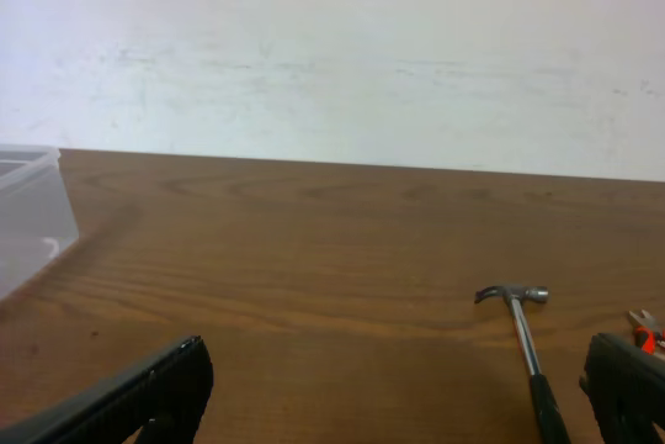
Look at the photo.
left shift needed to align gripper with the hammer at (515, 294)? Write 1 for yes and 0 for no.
0
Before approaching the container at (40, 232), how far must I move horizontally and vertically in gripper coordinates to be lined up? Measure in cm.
left: 32.1 cm and down: 8.8 cm
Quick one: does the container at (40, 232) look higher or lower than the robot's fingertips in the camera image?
higher
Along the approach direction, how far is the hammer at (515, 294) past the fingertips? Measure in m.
approximately 0.228 m
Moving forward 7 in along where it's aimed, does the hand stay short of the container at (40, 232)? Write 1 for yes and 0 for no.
1
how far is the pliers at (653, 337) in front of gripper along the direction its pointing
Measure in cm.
approximately 17.7 cm
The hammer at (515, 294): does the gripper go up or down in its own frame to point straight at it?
down
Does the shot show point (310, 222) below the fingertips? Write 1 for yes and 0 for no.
0
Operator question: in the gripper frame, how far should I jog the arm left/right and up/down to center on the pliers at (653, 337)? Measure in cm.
right: 20.7 cm and down: 14.3 cm
